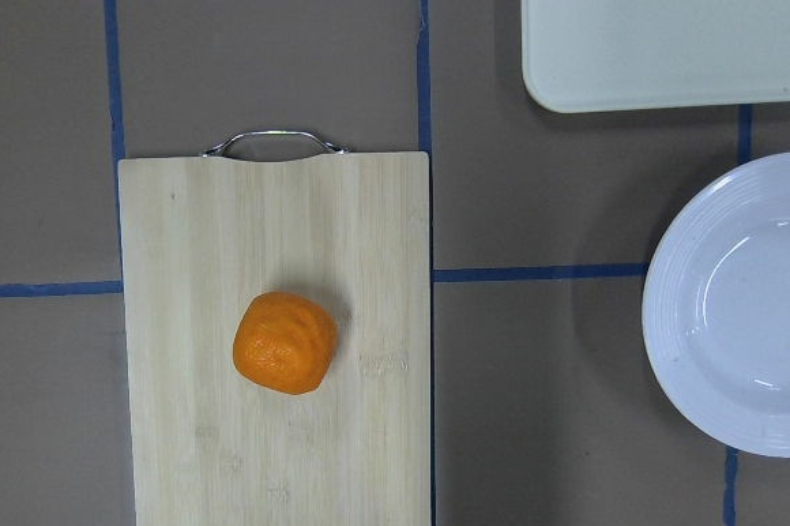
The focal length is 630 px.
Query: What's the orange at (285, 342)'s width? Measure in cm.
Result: Roughly 7.0 cm
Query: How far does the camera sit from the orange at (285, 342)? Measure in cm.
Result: Roughly 43.0 cm
